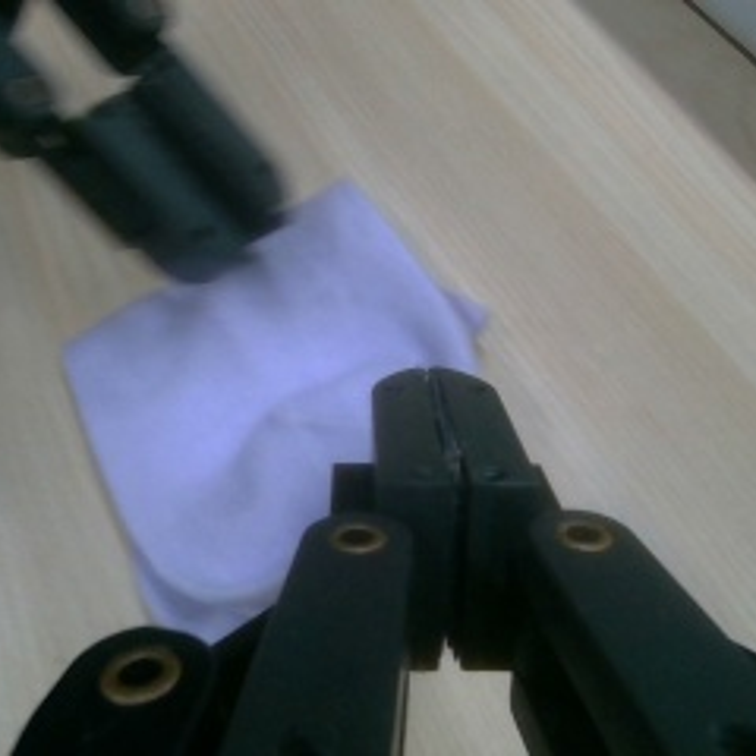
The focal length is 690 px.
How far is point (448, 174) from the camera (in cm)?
19.7
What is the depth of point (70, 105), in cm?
21.3
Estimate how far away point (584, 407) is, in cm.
16.7
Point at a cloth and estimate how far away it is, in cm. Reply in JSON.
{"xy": [225, 376], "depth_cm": 17.1}
